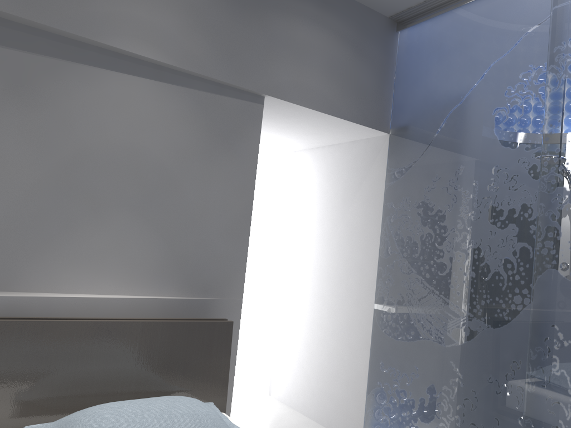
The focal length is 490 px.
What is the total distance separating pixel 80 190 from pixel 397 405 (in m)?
2.08

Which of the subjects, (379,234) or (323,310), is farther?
(323,310)

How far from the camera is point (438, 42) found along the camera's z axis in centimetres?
295

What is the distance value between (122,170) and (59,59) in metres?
0.53

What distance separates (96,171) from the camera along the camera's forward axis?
86.7 inches

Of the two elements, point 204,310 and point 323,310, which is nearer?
point 204,310

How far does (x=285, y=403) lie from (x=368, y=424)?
0.93 m

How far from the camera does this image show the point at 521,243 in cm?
237

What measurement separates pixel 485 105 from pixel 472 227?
2.15 ft

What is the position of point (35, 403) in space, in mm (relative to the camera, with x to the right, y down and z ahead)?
(-938, 710, 1855)

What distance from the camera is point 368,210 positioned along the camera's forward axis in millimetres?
3302

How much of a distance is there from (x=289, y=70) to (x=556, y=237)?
159cm

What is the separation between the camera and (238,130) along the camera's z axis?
8.54ft

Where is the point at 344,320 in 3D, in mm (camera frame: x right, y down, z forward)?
(403, 725, 3356)

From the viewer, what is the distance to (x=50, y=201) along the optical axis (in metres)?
2.10

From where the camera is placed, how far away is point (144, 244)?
2.33 metres

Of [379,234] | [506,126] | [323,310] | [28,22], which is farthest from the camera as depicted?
[323,310]

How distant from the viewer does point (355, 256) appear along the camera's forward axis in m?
3.35

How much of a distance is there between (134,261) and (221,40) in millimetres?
1176

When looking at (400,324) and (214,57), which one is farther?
(400,324)

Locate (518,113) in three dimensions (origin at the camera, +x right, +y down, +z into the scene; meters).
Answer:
(1.16, -0.50, 2.46)

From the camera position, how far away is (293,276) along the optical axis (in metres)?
3.92

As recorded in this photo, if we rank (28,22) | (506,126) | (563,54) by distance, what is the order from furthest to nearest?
(506,126)
(563,54)
(28,22)
